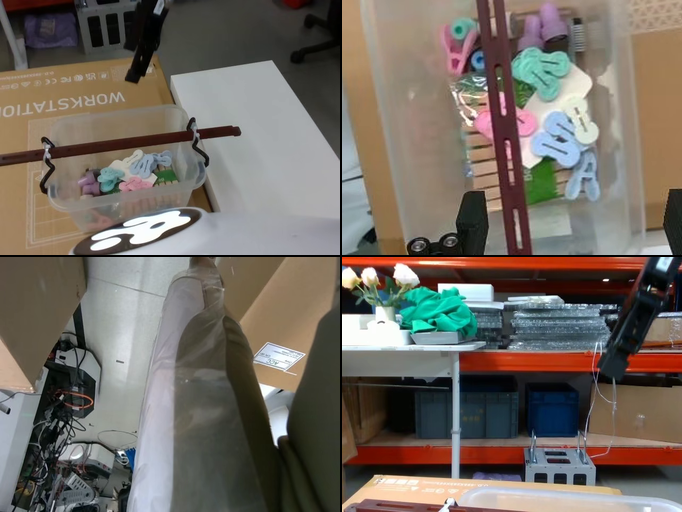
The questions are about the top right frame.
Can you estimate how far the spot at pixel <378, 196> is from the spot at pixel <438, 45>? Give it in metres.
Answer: Straight line: 0.200 metres.
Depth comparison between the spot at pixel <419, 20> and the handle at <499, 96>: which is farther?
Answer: The spot at pixel <419, 20>.
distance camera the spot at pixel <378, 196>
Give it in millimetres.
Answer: 511 millimetres.
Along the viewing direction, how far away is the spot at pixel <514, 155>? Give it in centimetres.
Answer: Roughly 29.3 centimetres.
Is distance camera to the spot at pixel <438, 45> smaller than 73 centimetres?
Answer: Yes
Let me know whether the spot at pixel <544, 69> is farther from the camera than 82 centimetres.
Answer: No
